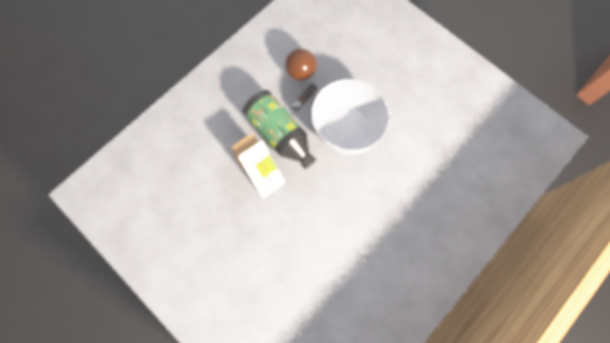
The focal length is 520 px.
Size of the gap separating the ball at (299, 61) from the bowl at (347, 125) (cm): 5.5
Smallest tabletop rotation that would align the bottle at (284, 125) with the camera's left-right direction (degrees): 50
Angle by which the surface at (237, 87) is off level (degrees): 0
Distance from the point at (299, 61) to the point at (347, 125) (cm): 16.1
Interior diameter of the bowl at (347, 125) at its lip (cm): 14.4
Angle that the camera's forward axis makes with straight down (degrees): 17
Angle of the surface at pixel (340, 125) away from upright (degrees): 90
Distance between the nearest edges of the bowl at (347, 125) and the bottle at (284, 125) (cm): 1.7
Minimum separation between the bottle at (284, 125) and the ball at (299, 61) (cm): 5.7
